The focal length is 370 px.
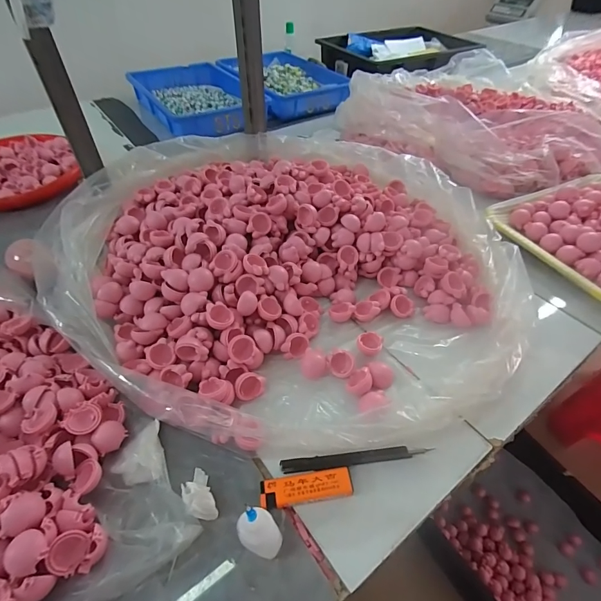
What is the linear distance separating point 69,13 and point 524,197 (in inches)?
54.68

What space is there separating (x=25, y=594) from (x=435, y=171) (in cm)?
65.2

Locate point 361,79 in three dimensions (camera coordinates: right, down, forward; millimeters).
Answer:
(123, -442, 741)

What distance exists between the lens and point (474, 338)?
0.421 m

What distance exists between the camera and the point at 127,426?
364 millimetres

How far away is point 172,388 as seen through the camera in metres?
0.375

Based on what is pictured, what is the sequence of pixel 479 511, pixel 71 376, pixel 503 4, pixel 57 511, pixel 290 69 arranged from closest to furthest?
1. pixel 57 511
2. pixel 71 376
3. pixel 479 511
4. pixel 290 69
5. pixel 503 4

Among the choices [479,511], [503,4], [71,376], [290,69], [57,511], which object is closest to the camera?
[57,511]

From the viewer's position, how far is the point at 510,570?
2.895 feet

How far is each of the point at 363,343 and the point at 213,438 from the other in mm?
191

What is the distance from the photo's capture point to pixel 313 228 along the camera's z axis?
0.495 meters

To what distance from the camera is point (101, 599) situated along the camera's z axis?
27.0cm

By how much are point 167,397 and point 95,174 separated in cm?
35.4

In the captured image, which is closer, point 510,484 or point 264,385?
point 264,385

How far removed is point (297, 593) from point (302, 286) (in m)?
0.305

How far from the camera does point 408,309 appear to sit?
18.56 inches

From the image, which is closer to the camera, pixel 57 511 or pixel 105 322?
pixel 57 511

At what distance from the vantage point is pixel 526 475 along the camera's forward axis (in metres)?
1.046

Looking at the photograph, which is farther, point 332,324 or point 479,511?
point 479,511

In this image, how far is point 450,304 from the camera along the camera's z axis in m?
0.466

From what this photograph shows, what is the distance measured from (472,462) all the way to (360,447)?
10.9 cm

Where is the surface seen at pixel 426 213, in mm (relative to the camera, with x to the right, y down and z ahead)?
(184, -126, 541)

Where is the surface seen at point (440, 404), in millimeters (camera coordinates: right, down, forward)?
(139, 103, 368)
